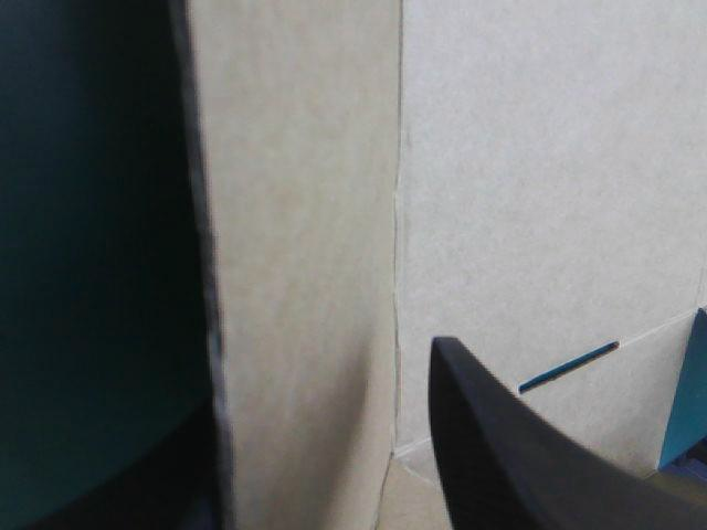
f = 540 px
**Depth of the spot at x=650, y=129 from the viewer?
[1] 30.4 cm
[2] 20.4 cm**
[2]

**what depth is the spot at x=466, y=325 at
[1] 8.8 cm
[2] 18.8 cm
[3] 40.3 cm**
[2]

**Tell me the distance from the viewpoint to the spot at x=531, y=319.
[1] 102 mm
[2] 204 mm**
[2]

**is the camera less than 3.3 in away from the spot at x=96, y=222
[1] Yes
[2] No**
[2]

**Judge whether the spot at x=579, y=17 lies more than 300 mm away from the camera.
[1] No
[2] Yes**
[1]

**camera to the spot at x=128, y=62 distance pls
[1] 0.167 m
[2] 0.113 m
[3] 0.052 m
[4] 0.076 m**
[2]

